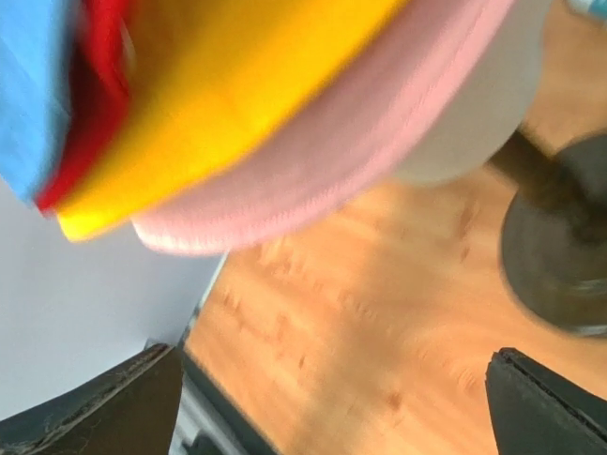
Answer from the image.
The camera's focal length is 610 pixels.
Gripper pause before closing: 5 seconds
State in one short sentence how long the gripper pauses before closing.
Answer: The gripper pauses for 5 seconds before closing.
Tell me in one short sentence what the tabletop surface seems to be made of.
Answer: The tabletop seems to be made of wood, or something with a wood-grain finish.
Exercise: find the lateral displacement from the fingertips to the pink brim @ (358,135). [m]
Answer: Right: 0.008 meters.
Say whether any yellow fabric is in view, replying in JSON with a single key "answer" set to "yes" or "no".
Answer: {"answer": "yes"}
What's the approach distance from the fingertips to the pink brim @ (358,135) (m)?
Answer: About 0.062 meters.
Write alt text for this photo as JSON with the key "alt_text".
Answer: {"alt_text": "Close view of colourful fabric items in blue, red, yellow and pink above a wood-grain tabletop, with two dark gripper fingers at the bottom edge."}
